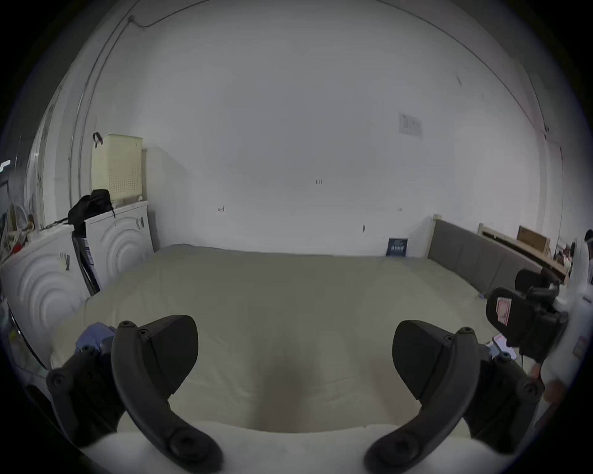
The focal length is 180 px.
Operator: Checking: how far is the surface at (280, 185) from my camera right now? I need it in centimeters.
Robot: 106.2 cm from the camera.
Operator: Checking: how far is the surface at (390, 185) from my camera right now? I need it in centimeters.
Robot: 106.3 cm from the camera.
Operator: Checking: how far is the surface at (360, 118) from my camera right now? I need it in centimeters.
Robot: 92.5 cm from the camera.
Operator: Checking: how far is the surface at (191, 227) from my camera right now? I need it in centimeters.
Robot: 113.4 cm from the camera.
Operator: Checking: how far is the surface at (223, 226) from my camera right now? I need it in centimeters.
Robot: 113.5 cm from the camera.
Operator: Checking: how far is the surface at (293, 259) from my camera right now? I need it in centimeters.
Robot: 105.0 cm from the camera.
